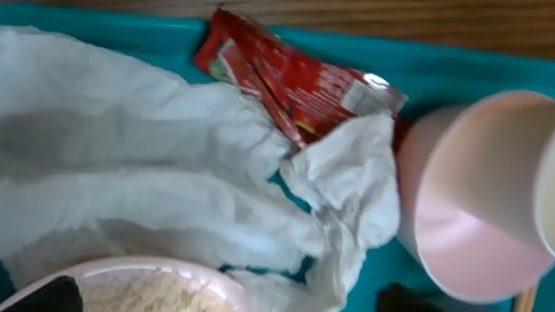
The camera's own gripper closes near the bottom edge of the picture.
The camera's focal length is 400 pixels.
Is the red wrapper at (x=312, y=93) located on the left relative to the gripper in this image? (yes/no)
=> No
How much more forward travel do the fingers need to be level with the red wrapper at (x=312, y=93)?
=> 13.1 cm ahead.
